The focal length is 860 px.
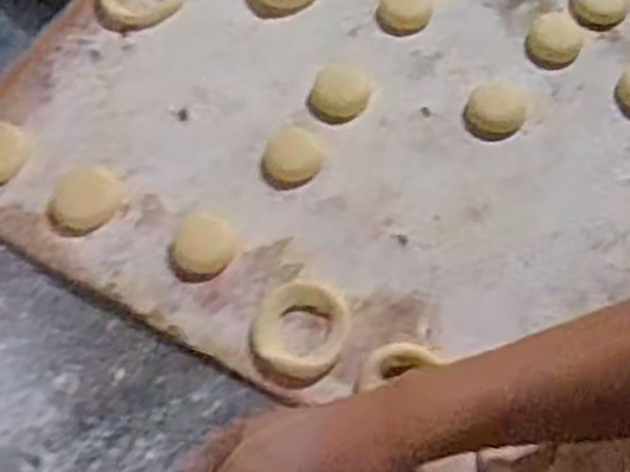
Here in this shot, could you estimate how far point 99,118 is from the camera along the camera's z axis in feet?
2.215

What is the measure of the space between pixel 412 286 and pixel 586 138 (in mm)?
169

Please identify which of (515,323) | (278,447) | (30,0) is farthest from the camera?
(30,0)

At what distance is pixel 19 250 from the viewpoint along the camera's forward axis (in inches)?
24.97

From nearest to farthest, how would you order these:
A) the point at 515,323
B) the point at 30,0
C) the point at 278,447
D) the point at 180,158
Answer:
the point at 278,447
the point at 515,323
the point at 180,158
the point at 30,0

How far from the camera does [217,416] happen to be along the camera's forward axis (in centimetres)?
57.4

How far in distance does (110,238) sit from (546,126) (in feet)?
1.058

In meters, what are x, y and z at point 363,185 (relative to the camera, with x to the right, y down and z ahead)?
(0.036, -0.037, 0.626)

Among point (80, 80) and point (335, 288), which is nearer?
point (335, 288)

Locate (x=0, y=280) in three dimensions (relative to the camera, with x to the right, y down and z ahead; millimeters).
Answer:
(-215, 30, 629)

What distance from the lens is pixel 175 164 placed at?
654mm

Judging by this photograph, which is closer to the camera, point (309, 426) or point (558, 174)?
point (309, 426)

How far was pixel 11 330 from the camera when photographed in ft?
2.021

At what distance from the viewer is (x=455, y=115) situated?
25.16 inches

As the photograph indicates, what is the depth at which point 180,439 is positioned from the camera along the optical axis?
1.868 feet

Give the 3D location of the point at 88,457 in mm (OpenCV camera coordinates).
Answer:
(-142, 140, 573)

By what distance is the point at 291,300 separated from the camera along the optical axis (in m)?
0.592

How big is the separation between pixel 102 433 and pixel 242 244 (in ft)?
0.499

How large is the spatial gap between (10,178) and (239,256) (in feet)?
0.590

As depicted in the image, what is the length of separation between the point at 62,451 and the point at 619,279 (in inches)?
14.97

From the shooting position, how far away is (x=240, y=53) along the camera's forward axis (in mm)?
696

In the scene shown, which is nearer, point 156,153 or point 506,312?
point 506,312

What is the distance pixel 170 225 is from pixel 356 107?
16.2cm
